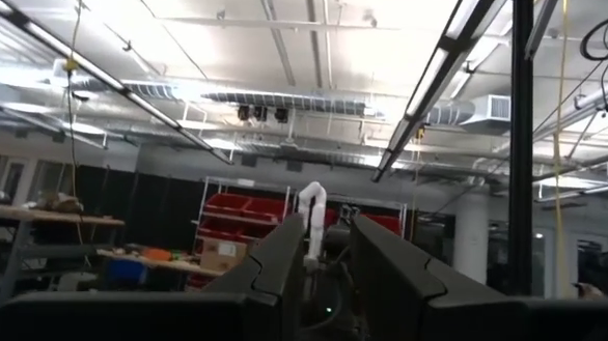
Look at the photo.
> The spot at pixel <504, 40> or the spot at pixel <346, 276>: which one is farther away from the camera?
spot at pixel <504, 40>
> What is the true 3D distance from the spot at pixel <504, 40> to the spot at pixel <549, 60>? [meters]
0.40
> Of the spot at pixel <549, 60> and the spot at pixel <417, 166>, which has the smaller depth?
spot at pixel <549, 60>
